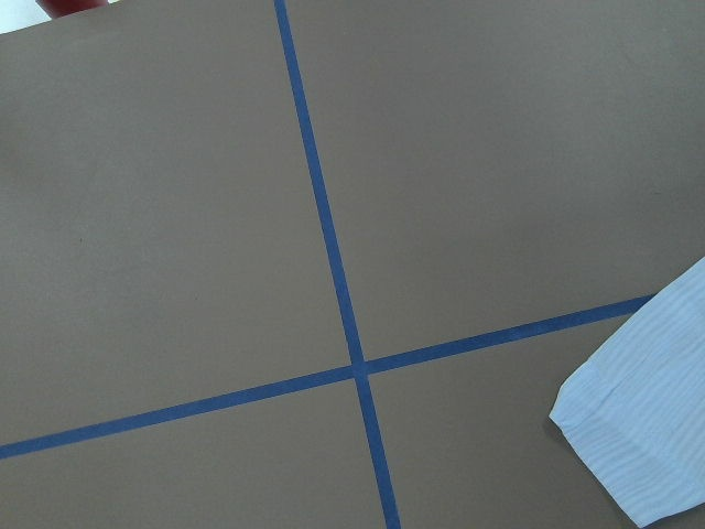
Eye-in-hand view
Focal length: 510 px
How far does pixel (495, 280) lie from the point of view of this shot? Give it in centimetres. Approx. 39.6 centimetres.
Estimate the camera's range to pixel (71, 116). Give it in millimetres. Approx. 475 millimetres.
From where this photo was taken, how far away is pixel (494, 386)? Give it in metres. Approx. 0.377 metres.
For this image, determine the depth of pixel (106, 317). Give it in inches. Approx. 16.6 inches.
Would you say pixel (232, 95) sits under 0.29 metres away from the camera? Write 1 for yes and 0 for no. 0
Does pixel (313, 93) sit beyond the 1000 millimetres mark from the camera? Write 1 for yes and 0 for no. 0
